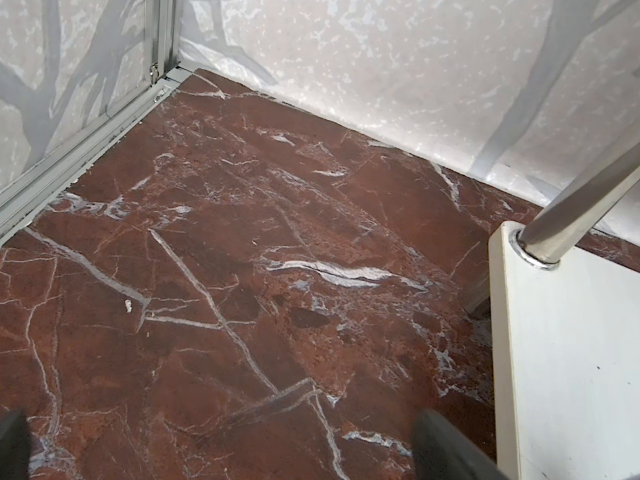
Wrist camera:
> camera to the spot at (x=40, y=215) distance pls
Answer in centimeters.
about 27.1 cm
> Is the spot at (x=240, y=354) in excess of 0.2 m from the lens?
yes
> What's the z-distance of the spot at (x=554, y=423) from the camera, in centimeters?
about 23.2 cm
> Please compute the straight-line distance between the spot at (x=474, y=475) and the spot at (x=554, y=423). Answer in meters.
about 0.171 m
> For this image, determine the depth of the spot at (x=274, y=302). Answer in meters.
about 0.298 m
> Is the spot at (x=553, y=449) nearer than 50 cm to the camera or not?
yes
